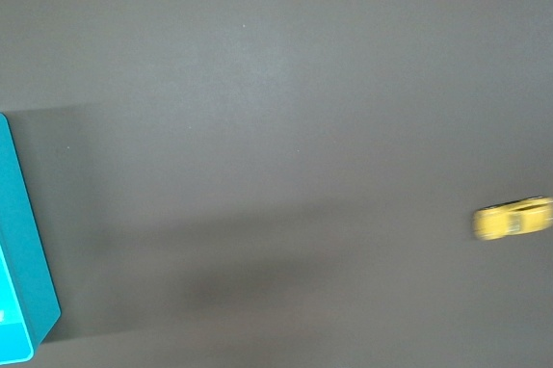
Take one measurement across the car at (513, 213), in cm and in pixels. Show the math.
True size ≈ 4.9 cm
Endpoints: (511, 202), (517, 234)
Size in the image = √((517 - 511)² + (234 - 202)²) = 33 px
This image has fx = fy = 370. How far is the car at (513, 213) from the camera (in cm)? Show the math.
Distance from the camera = focal length · true size / size in the image = 370 · 4.9 / 33 = 54.9 cm
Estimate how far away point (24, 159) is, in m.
0.504
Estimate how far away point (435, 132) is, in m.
0.512
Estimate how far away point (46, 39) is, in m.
0.465
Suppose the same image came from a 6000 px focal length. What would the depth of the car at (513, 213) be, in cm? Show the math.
Distance from the camera = focal length · true size / size in the image = 6000 · 4.9 / 33 = 890.9 cm
